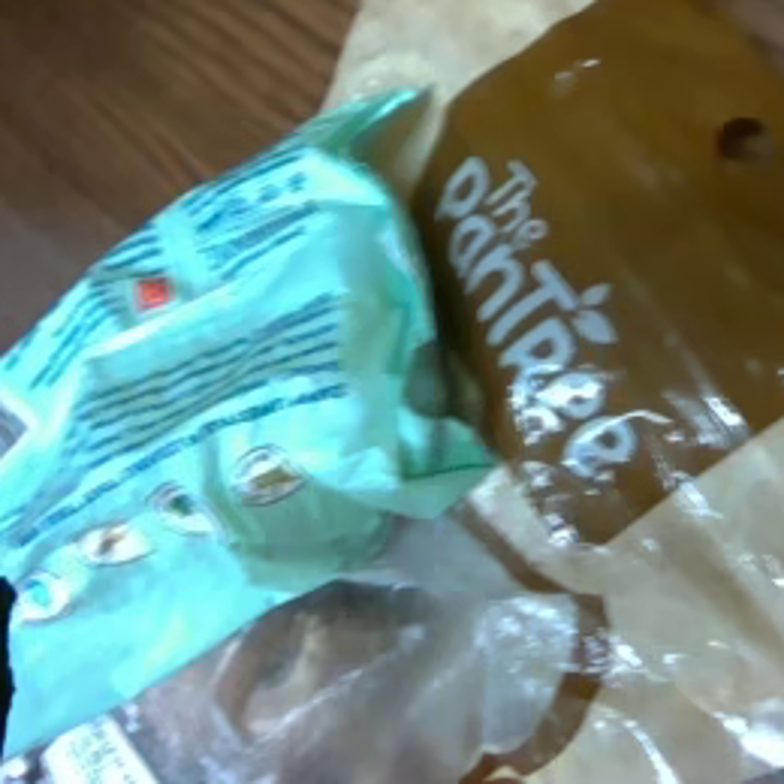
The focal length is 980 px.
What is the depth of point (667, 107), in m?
0.147
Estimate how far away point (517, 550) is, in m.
0.147
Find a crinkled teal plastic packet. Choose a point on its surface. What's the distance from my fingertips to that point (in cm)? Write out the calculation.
Where the fingertips would meet: pixel (520, 619), depth: about 9.5 cm
Crinkled teal plastic packet: pixel (200, 444), depth: about 13.4 cm
Forward = object depth - fingertip depth = 13.4 - 9.5 = 3.9 cm
Right of the fingertips: about -4.4 cm
Down from the fingertips: about -0.9 cm
Straight-line distance = sqrt(forward^2 + right^2 + down^2) = sqrt(3.9^2 + (-4.4)^2 + (-0.9)^2) = 5.9 cm
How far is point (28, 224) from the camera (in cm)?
26.2
